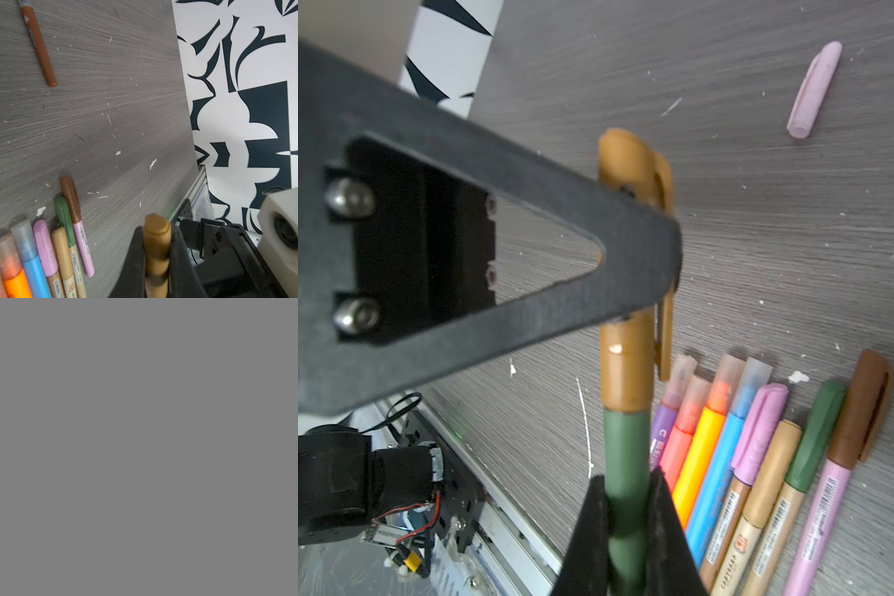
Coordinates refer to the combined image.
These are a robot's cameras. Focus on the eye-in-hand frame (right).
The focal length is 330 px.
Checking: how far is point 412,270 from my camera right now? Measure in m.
0.081 meters
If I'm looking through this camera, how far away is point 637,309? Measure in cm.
6.5 centimeters
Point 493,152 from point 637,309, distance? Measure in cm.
3.9 centimeters
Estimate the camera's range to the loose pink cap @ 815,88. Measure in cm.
20.7 centimeters
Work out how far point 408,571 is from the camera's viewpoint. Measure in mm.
403 millimeters
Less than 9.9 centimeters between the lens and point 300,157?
yes
